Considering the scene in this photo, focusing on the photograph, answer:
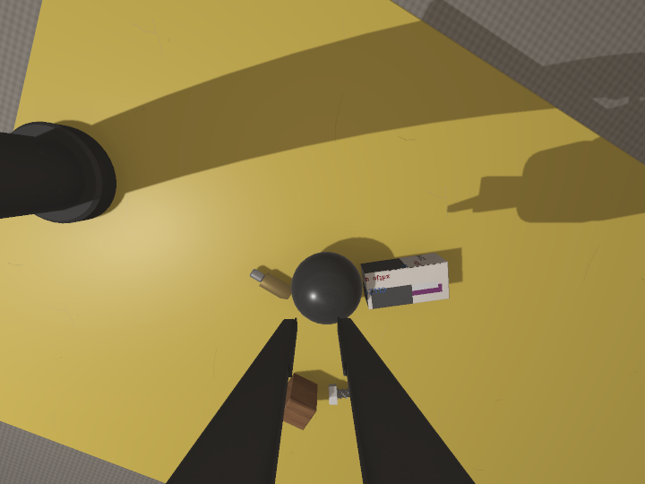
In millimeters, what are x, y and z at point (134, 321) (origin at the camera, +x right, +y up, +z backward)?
(-210, -89, -294)

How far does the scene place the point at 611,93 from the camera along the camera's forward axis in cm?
94.1

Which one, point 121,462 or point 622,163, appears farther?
point 121,462

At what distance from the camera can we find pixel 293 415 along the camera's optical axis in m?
0.275

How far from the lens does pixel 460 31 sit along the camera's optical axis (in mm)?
898

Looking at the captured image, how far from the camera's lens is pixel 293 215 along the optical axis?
26.3cm

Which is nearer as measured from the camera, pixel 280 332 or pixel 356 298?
pixel 280 332

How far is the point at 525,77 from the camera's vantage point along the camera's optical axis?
930 millimetres

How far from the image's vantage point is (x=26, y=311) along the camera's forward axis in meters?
0.292

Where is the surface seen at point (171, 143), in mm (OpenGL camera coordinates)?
(-143, 93, -248)

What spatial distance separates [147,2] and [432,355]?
0.438 m

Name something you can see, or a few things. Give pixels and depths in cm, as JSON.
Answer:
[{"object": "bolt", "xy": [337, 393], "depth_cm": 29.9}, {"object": "block", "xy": [300, 401], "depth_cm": 27.5}, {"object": "ball", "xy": [326, 288], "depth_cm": 21.3}, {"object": "plug", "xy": [271, 284], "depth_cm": 26.5}, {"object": "box", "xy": [405, 280], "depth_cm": 24.7}]

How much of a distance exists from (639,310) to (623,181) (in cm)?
14.8

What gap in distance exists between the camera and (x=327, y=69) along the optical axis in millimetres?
232

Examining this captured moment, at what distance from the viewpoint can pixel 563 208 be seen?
26.0cm

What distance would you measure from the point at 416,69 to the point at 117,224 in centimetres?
32.3

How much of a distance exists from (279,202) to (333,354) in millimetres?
183
